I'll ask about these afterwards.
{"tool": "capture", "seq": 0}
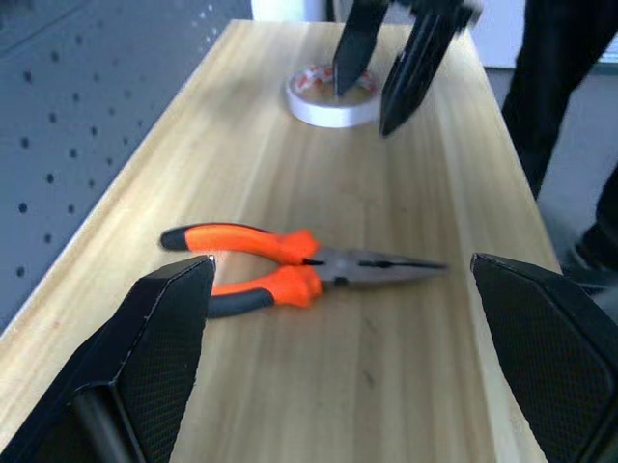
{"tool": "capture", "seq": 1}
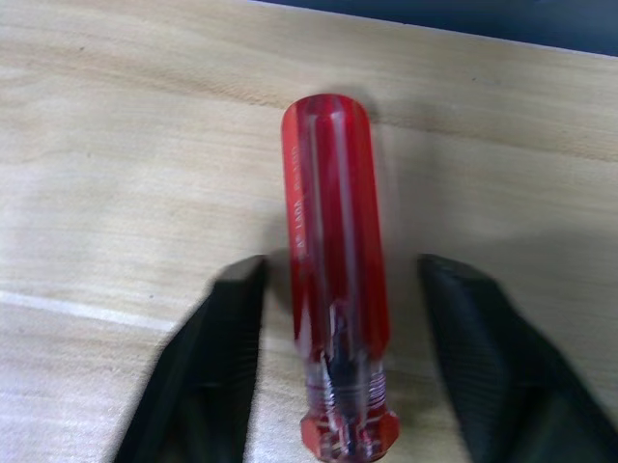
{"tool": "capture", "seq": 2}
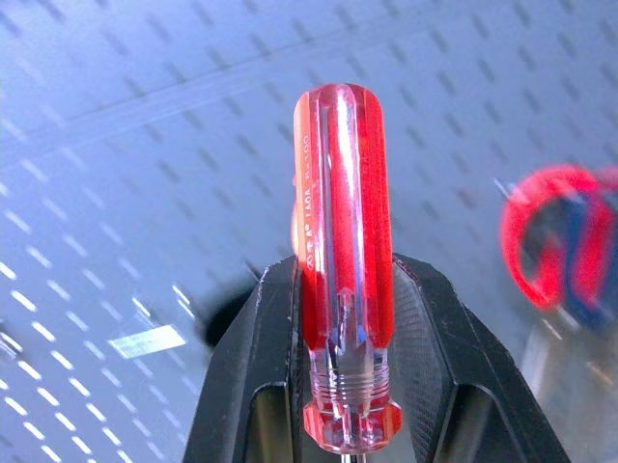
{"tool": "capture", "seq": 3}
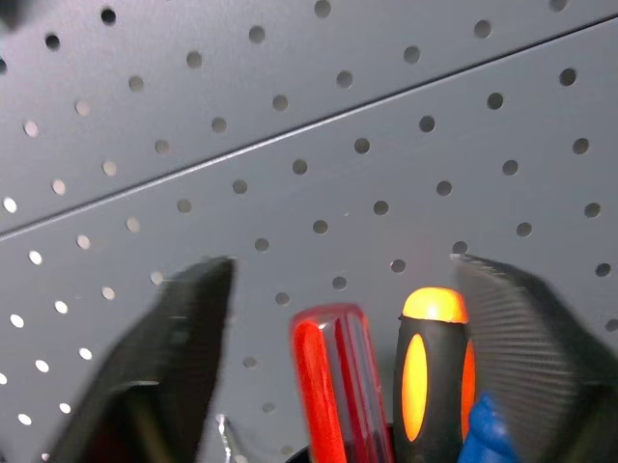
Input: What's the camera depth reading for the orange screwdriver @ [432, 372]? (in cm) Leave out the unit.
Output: 12.2
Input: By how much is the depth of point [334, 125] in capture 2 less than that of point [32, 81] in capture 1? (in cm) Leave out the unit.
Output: 2.4
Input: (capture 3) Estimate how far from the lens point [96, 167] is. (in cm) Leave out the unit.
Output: 18.6
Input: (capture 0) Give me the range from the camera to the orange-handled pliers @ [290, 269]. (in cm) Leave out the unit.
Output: 19.6
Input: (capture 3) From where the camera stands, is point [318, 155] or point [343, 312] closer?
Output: point [343, 312]
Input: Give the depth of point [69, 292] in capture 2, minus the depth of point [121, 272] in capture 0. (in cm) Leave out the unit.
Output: 3.7
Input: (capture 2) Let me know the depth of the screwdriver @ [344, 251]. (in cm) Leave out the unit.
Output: 8.9
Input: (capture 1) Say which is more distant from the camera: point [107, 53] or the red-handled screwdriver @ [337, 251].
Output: point [107, 53]
